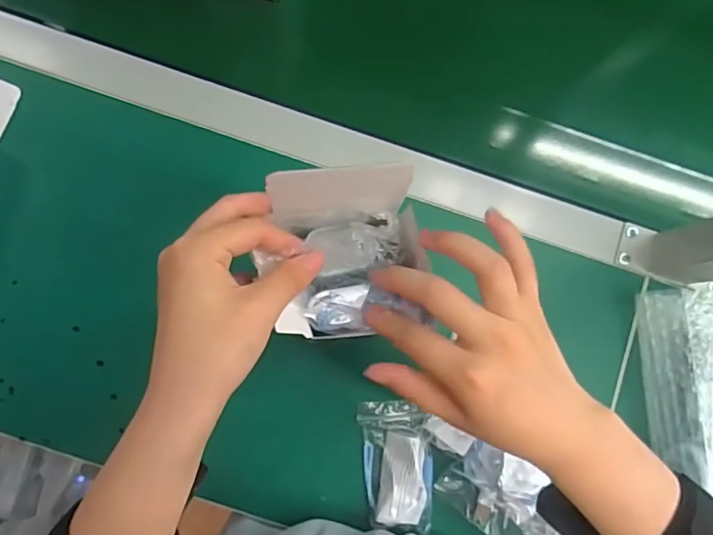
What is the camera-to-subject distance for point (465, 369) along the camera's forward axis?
268 mm

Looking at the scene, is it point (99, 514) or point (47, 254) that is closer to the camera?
point (99, 514)

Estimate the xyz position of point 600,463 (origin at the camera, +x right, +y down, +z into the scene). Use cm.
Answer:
(12.2, 9.8, 27.7)

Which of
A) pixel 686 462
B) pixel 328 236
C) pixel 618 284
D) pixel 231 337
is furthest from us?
pixel 618 284

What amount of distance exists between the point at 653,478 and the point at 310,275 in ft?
0.67

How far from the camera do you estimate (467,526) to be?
1.505 ft

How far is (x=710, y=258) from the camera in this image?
0.45 m

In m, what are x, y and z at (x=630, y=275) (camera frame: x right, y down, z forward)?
(0.246, 0.007, 0.499)

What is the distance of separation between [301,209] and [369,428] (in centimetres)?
24.9

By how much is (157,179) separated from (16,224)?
0.12 m

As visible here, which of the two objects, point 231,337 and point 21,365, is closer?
point 231,337

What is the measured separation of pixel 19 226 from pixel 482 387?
1.350 ft

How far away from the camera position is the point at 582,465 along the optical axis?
27.7 cm

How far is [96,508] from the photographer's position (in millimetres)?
258

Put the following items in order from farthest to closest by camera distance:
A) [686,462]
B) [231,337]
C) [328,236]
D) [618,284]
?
[618,284] > [686,462] > [328,236] > [231,337]

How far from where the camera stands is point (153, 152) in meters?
0.47

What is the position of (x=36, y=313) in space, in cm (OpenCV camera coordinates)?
(-26.9, 3.8, 46.2)

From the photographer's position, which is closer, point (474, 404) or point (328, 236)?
point (474, 404)

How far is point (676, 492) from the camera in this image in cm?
28.5

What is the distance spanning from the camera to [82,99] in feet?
1.51

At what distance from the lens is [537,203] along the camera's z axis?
20.72 inches

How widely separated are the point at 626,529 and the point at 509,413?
0.280 ft

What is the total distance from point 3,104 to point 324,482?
447mm
